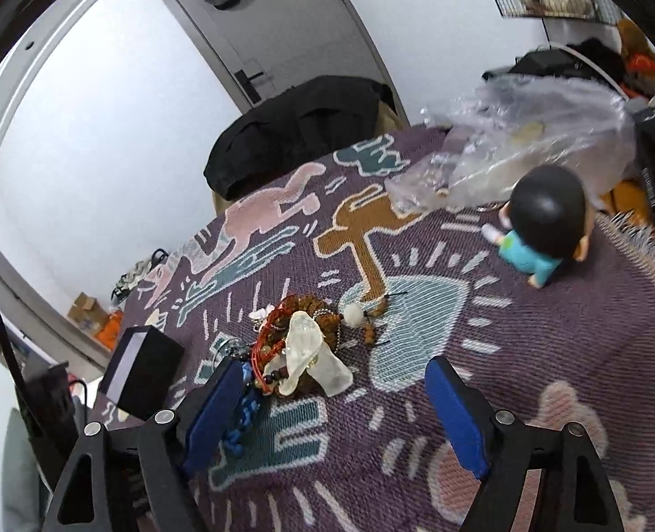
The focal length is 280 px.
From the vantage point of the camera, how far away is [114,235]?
161.0 cm

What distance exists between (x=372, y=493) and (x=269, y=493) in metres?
0.079

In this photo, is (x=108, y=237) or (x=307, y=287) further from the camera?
(x=108, y=237)

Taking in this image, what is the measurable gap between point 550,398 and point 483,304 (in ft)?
0.288

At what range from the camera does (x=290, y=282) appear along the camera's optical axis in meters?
0.310

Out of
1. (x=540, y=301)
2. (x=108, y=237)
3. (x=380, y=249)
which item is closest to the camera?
(x=540, y=301)

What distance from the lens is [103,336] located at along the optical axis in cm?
194.5

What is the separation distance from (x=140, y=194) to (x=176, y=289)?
59.78 inches

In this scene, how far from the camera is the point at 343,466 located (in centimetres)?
14.4

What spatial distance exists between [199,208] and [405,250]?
1.743 meters

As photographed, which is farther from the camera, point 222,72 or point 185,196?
point 185,196

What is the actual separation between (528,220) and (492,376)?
0.100 meters

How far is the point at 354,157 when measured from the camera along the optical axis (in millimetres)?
432

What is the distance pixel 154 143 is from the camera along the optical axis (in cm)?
135.2

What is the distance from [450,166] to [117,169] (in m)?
1.945

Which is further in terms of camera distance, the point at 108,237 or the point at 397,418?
the point at 108,237

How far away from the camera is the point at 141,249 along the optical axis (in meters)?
1.736

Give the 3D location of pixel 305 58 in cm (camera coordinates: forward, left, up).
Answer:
(126.0, 12.9, 119.2)

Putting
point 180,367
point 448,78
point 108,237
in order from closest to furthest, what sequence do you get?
point 180,367
point 448,78
point 108,237

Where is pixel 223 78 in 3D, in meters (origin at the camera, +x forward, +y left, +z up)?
(1.232, 0.589, 1.076)

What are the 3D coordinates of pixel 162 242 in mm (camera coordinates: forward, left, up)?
(1755, 1193, 187)

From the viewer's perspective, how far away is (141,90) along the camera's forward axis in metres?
1.127

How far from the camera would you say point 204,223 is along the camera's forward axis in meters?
1.754
